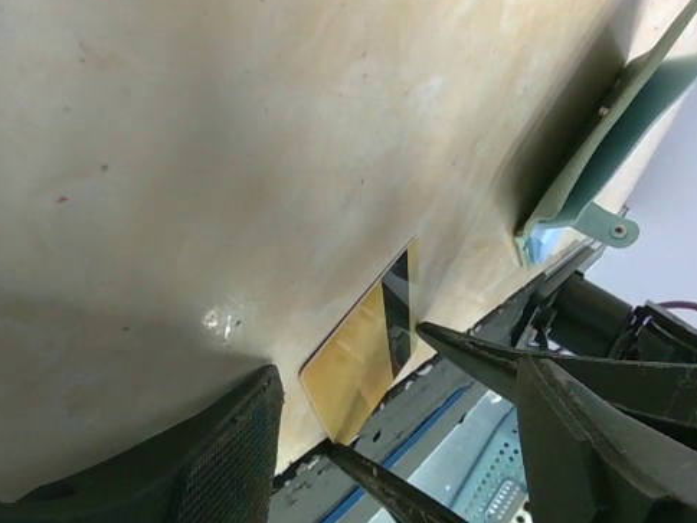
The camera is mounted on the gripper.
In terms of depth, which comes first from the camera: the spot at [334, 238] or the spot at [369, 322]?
The spot at [334, 238].
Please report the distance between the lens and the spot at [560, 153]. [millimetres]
284 mm.
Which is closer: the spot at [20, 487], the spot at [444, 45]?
The spot at [20, 487].
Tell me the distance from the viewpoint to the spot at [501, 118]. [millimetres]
189 mm.
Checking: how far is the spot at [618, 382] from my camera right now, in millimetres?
181 mm.
